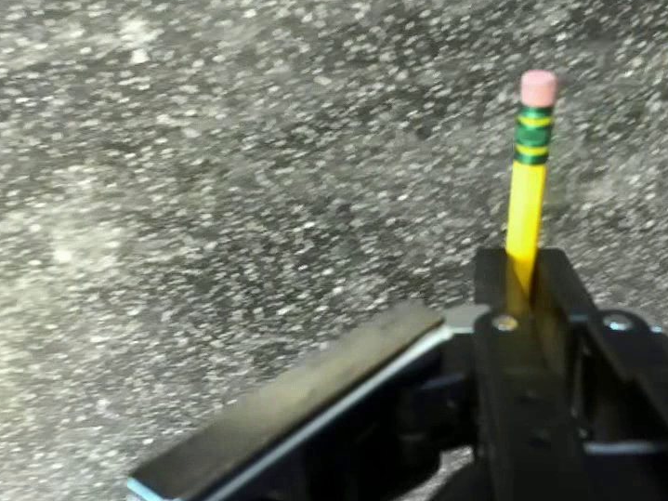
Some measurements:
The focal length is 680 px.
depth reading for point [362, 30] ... 24.4 cm
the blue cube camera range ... no blue cube in this image
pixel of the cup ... not in frame
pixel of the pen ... [525, 204]
